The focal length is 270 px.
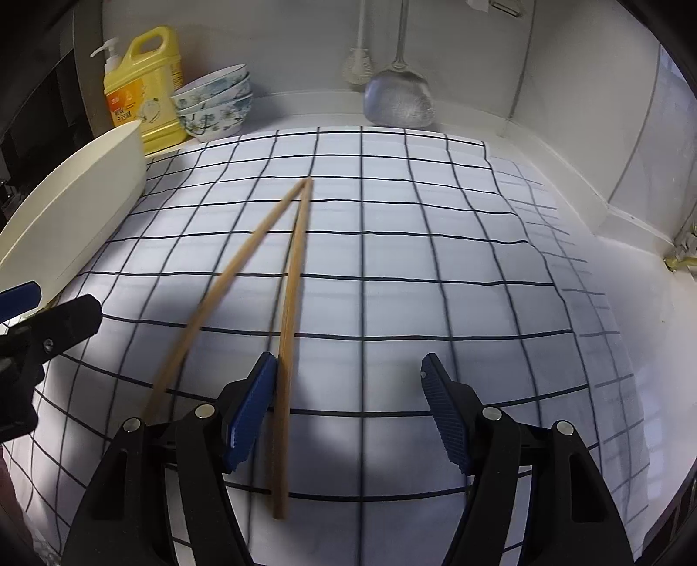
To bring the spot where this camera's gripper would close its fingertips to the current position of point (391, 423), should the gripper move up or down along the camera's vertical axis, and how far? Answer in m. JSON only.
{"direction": "down", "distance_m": 0.020}

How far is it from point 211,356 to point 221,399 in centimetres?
5.1

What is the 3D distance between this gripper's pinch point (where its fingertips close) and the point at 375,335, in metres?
0.022

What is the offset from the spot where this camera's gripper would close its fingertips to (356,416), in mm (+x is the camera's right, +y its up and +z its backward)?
(2, -16, 19)

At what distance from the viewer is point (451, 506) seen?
8.4cm

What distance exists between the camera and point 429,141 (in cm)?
24.6

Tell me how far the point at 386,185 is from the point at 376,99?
6.38 inches

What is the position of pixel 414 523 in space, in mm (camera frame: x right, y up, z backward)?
(27, -95, -80)

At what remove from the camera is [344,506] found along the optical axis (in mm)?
86

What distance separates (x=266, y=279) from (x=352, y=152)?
17.2 centimetres

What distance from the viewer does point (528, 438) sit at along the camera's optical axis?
2.45 inches

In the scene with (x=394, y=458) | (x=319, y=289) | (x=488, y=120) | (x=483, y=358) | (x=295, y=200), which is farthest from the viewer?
(x=488, y=120)

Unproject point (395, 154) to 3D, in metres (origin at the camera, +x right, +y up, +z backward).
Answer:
(0.047, 0.145, -0.242)

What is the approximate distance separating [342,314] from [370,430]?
0.203 ft

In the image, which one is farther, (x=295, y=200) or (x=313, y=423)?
(x=295, y=200)

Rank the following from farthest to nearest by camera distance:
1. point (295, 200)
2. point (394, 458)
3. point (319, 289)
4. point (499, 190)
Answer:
point (499, 190) → point (295, 200) → point (319, 289) → point (394, 458)

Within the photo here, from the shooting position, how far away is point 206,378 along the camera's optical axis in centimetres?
11.6

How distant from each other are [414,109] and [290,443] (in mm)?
369

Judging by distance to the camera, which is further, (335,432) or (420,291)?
(420,291)

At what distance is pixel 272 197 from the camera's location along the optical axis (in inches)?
7.96

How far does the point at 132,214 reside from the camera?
196 millimetres

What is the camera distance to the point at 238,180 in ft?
0.727

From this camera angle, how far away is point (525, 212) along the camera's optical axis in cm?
21.2

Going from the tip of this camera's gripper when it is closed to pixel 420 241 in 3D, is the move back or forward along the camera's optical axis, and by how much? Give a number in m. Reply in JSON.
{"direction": "forward", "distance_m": 0.046}

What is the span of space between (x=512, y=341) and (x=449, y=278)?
0.055 m

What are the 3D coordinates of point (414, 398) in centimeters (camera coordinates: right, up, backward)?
(3.0, -4.7, -11.6)

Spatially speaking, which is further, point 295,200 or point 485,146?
point 485,146
